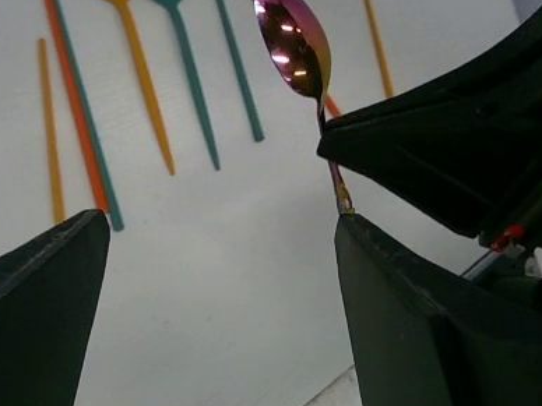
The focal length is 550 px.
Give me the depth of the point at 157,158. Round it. Around 40 centimeters.
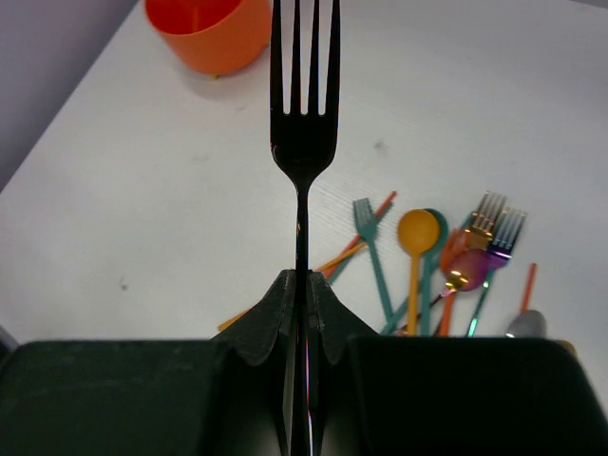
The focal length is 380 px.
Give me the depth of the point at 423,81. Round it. Around 44 centimeters.
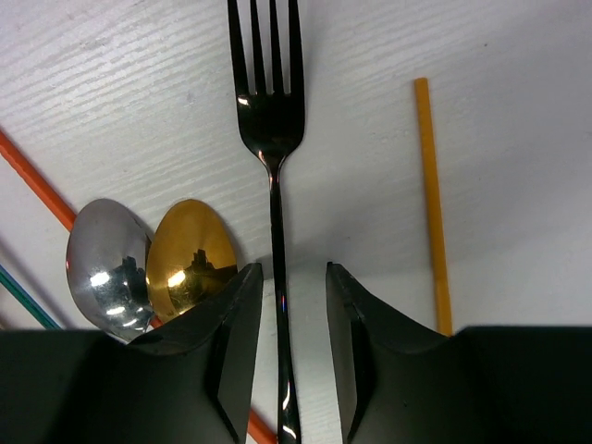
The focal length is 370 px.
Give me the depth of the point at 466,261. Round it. Around 15 centimeters.
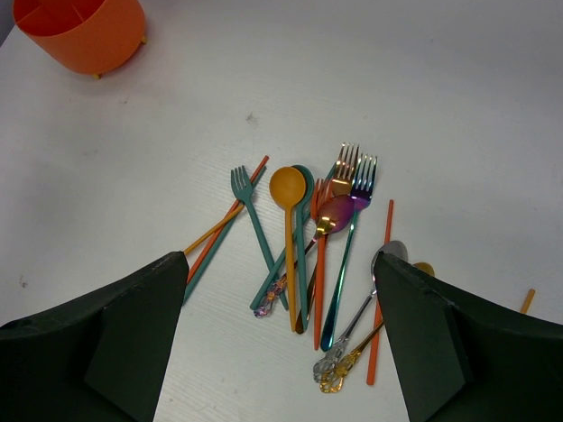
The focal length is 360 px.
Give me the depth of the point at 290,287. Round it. Around 37 centimeters.
